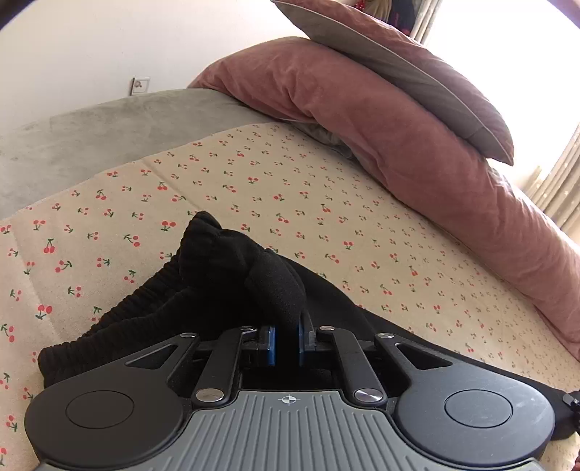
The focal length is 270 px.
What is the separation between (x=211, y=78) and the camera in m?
0.547

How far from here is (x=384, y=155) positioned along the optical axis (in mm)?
476

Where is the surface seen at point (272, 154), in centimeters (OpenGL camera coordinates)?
(-3.0, 16.1, -43.1)

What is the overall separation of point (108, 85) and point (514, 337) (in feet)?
4.911

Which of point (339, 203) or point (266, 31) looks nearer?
point (339, 203)

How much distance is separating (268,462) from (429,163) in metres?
0.516

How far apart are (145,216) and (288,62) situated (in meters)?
0.463

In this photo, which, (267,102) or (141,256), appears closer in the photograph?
(141,256)

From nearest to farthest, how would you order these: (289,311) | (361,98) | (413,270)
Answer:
(289,311), (413,270), (361,98)

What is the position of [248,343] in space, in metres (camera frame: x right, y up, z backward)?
(-0.016, -0.035, -0.098)

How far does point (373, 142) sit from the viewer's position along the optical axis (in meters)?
0.473

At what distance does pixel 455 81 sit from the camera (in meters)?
0.405

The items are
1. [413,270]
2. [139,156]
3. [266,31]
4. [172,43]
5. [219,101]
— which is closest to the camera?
[139,156]

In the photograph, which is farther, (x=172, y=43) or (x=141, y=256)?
(x=172, y=43)

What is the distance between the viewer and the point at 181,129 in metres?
0.388

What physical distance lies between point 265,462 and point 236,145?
0.437m

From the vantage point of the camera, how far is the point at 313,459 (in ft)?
0.133

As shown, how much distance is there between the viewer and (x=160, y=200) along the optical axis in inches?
10.80

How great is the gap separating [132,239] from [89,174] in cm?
12.6

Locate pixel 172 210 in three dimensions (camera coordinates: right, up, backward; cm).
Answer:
(-12.8, 4.4, -27.3)

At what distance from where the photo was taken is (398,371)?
0.071 m

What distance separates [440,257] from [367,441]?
17.77 inches

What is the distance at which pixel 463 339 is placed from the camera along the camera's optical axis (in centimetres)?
30.4
